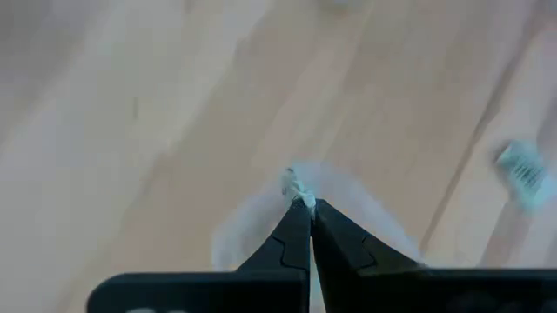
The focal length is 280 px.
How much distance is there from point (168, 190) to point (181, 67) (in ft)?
0.273

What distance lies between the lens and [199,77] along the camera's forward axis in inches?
7.50

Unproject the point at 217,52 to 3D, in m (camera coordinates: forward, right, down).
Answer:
(0.194, -0.044, -0.074)

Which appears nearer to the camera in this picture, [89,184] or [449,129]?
[89,184]

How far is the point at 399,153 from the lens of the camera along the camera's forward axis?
203mm

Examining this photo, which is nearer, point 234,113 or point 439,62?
point 234,113

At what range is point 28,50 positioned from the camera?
17.8cm

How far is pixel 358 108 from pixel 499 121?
115mm

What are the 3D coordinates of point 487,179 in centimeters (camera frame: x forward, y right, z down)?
(21.0, 15.6, 1.5)

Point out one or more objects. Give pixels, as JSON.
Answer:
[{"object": "held packet", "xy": [292, 184]}]

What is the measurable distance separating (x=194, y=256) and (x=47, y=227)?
0.089 meters

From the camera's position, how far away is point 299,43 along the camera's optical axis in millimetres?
203

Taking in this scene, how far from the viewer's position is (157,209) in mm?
177

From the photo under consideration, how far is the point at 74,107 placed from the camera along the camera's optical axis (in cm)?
17.8

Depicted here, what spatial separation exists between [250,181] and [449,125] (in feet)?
0.506

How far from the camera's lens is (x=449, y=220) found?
20.2 cm

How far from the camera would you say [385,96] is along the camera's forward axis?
0.207 metres
